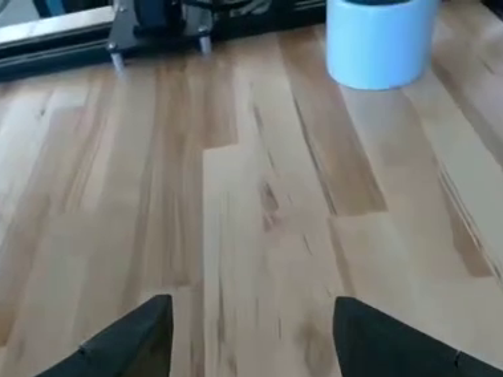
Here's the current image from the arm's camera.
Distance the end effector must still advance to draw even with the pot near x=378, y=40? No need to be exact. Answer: 12 in
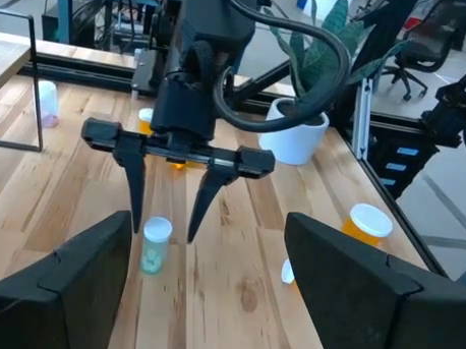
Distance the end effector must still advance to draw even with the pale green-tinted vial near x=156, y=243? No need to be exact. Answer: 7 in
